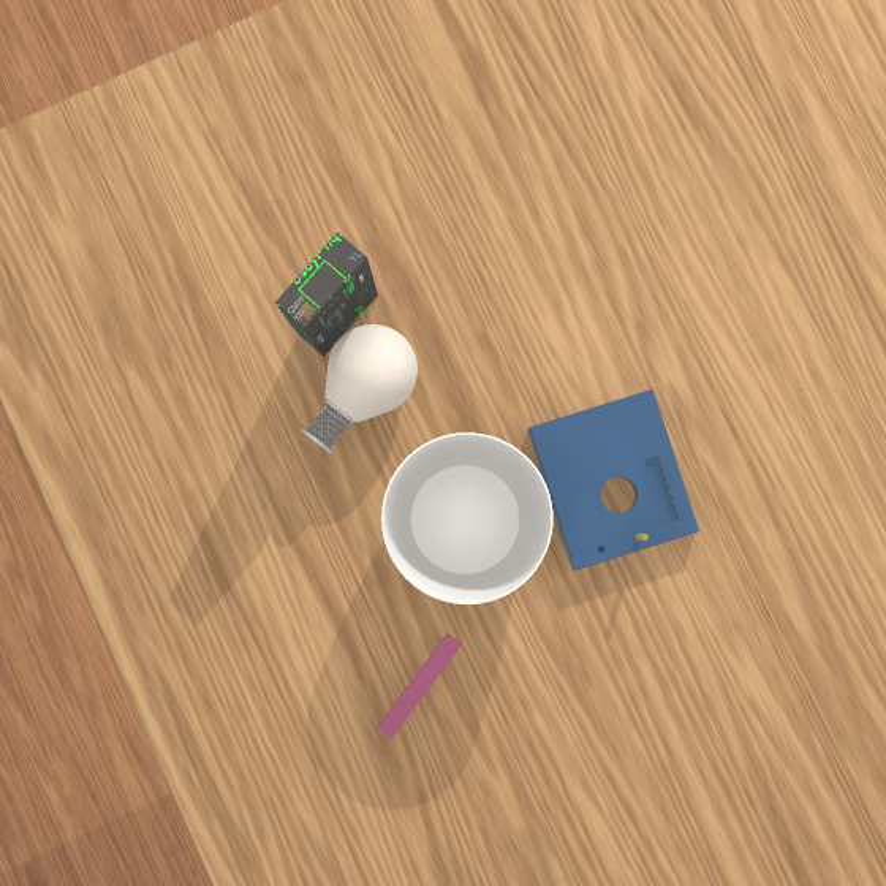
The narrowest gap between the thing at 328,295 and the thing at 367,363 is 0.6 centimeters.
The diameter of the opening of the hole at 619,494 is 2.5 centimeters.
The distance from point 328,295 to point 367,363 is 6.3 centimeters.
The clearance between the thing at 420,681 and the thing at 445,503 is 3.4 centimeters.
